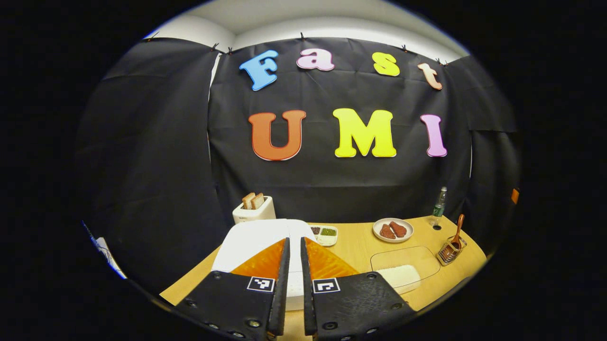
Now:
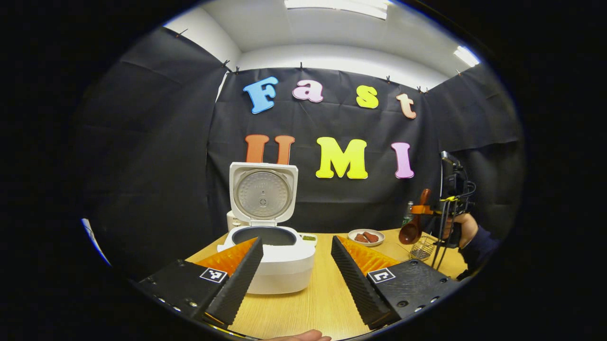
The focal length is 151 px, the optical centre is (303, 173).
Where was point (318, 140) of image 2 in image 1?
[335, 112]
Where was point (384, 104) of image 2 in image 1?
[406, 73]
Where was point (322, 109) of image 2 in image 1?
[335, 77]
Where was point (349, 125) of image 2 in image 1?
[369, 94]
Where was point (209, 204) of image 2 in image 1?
[219, 197]
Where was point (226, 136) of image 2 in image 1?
[228, 120]
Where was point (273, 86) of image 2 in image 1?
[273, 59]
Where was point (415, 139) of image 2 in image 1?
[445, 112]
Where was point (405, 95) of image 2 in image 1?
[427, 65]
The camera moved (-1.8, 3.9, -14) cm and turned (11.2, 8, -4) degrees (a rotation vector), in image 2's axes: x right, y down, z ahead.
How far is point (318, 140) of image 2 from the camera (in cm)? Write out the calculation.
Match in image 1: (335, 112)
Lens distortion: too large to triangulate
Depth by eye ≈ 93.7 cm
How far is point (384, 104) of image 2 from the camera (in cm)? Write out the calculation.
Match in image 1: (406, 73)
Lens distortion: too large to triangulate
Depth by eye ≈ 91.1 cm
